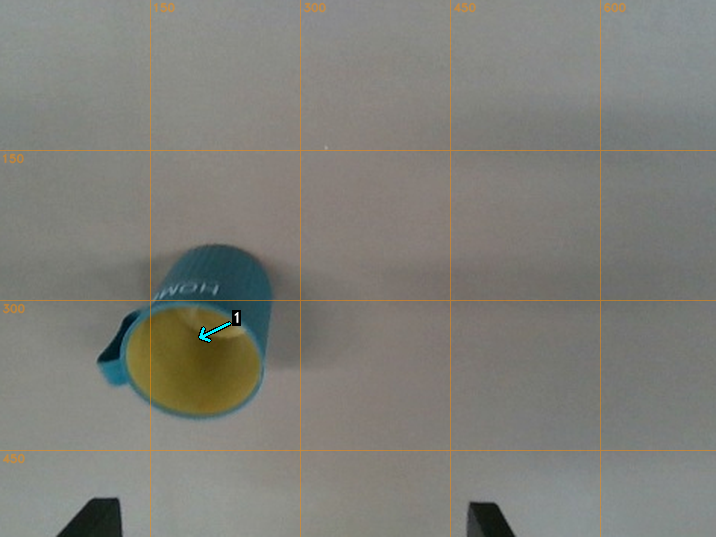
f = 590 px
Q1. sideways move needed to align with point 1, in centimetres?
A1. Left 8.9 cm.

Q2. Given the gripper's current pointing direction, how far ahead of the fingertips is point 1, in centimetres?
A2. Approximately 27.5 cm.

